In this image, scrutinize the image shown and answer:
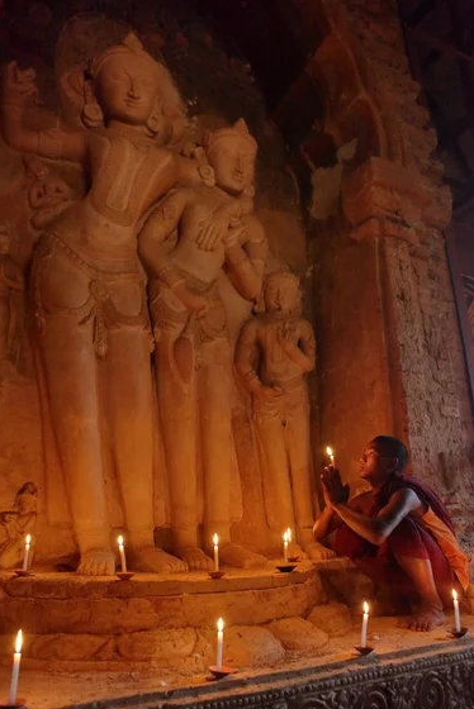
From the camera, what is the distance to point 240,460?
444 cm

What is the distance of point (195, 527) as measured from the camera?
12.9 ft

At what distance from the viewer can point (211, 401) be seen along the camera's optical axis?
4.17 meters

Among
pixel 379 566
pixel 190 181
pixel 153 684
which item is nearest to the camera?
pixel 153 684

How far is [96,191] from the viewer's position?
3.94 metres

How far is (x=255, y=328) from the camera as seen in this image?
455 centimetres

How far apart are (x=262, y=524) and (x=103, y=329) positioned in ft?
5.84

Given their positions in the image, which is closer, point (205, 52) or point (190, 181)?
point (190, 181)

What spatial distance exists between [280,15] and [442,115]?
10.8 ft

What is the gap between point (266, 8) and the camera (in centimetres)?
528

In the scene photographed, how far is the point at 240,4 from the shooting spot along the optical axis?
5316 millimetres

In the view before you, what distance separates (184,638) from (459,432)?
8.59ft

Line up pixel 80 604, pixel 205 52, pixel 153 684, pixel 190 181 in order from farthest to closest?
pixel 205 52
pixel 190 181
pixel 80 604
pixel 153 684

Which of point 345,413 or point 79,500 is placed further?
point 345,413

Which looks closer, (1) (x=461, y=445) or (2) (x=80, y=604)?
(2) (x=80, y=604)

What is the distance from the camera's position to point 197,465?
4138mm

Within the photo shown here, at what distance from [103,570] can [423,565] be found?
1.75 metres

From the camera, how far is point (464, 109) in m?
7.82

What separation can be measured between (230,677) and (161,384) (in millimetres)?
2073

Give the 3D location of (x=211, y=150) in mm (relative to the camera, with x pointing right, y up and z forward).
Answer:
(-187, 1474, 4436)

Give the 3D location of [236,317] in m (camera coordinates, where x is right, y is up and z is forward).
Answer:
(0.00, 0.29, 4.72)

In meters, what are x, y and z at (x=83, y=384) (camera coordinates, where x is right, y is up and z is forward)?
(-0.93, -0.18, 3.70)

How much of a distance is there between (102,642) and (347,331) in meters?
2.88
